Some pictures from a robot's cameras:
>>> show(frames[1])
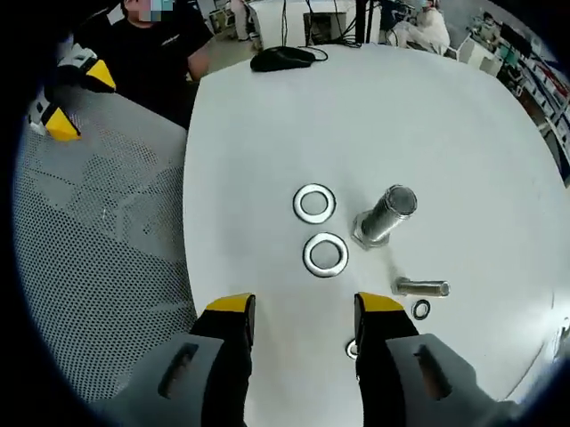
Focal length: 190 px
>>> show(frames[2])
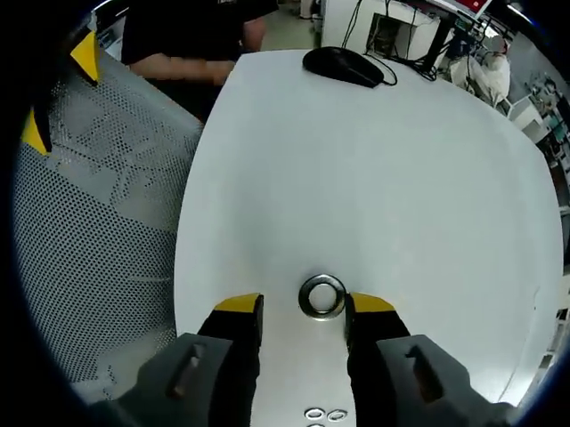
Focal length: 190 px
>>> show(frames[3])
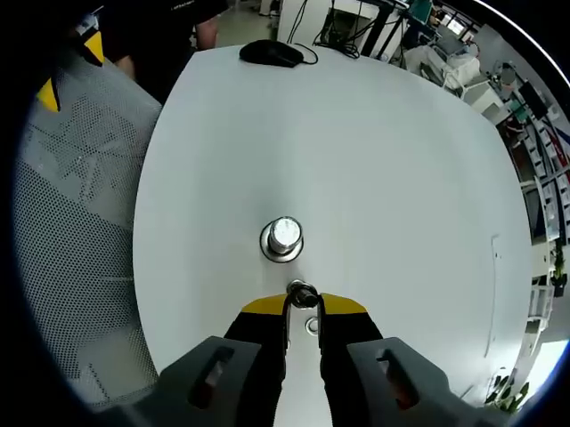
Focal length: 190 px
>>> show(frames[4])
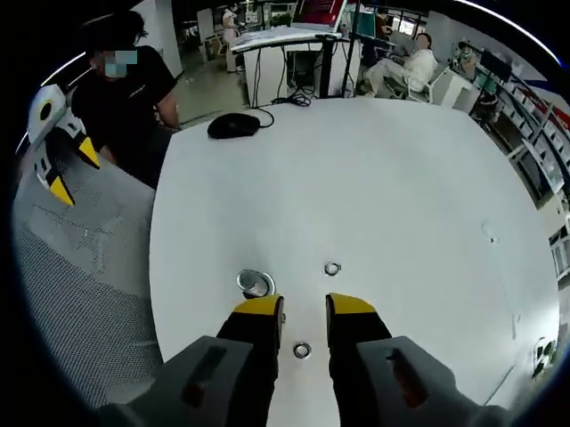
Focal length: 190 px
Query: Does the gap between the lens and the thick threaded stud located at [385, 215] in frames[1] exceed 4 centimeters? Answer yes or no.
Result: Yes.
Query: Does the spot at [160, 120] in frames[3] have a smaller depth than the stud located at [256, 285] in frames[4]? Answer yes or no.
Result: No.
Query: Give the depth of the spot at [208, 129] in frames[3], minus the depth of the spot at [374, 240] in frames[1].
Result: 6.4 centimeters.
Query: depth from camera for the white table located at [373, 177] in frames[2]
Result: 16.1 centimeters.
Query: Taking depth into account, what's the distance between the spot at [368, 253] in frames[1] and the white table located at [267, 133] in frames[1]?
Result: 16.2 centimeters.
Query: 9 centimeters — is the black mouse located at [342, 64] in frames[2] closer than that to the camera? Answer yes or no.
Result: No.
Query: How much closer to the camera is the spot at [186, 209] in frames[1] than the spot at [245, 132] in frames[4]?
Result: 16.2 centimeters.
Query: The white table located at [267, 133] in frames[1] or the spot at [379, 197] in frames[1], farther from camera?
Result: The white table located at [267, 133] in frames[1].
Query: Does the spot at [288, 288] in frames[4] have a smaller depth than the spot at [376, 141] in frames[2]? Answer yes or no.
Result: No.
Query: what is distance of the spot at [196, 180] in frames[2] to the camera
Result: 16.6 centimeters.
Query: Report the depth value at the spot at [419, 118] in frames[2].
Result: 18.4 centimeters.
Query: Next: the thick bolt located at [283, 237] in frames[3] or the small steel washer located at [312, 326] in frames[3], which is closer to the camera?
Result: The thick bolt.
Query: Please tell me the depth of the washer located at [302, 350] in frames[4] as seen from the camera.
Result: 16.9 centimeters.
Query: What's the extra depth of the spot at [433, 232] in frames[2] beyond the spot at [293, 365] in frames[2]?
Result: 2.7 centimeters.
